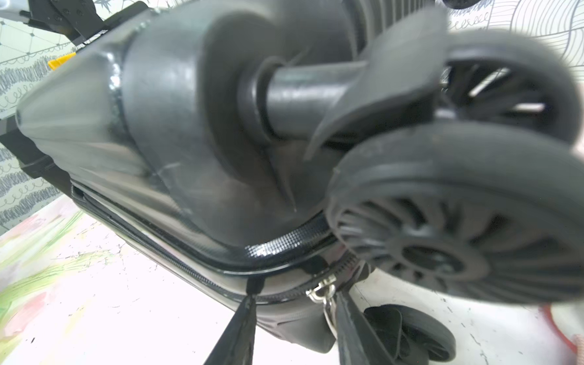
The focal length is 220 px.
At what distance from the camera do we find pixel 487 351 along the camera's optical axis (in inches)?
6.28

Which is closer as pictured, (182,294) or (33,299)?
(182,294)

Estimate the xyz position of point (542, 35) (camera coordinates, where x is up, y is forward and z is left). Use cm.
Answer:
(23.2, 36.9, -42.3)

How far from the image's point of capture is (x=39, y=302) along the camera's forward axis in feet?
1.010

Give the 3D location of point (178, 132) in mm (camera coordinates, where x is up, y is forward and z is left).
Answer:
(13, 60, 31)

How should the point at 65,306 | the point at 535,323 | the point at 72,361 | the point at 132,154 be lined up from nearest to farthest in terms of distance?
1. the point at 132,154
2. the point at 535,323
3. the point at 72,361
4. the point at 65,306

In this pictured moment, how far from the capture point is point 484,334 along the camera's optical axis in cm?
16.6

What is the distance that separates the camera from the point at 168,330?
23.4 cm

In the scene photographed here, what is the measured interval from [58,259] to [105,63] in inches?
18.50

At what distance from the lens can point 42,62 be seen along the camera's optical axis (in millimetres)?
531

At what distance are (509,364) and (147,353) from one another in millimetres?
307

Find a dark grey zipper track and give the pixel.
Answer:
(347, 263)

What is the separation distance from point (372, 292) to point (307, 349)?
0.246 ft

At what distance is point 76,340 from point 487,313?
0.415 m

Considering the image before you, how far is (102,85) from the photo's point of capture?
67 mm

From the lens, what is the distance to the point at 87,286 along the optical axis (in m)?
0.306

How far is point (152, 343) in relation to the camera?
8.96 inches

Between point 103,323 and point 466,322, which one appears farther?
point 103,323
